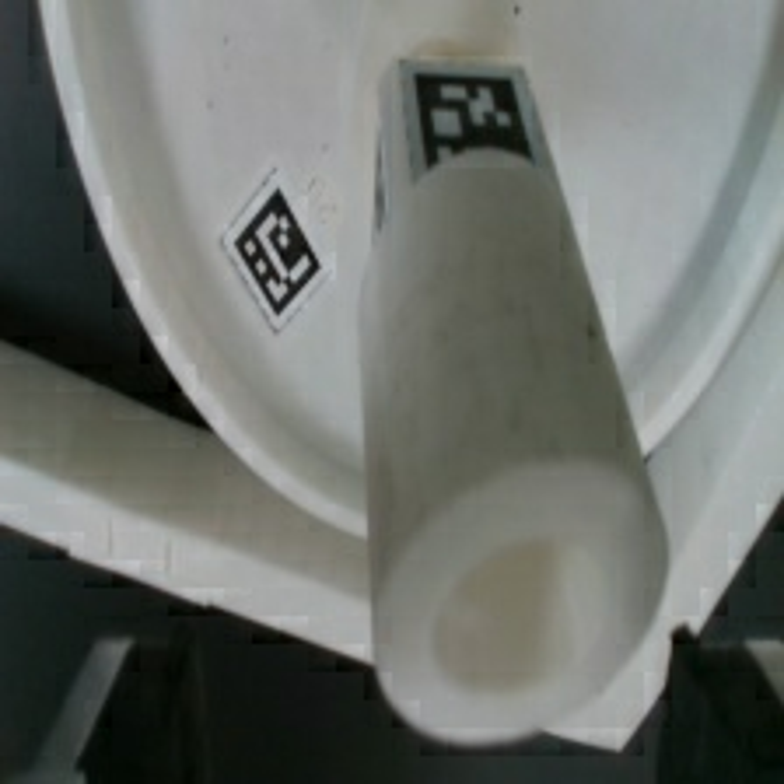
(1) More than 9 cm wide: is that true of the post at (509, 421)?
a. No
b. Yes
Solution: a
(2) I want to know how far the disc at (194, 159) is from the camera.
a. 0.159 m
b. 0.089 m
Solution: a
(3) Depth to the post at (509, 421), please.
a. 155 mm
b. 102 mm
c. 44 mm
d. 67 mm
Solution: d
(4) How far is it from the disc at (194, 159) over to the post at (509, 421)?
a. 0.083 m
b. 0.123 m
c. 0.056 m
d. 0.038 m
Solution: b
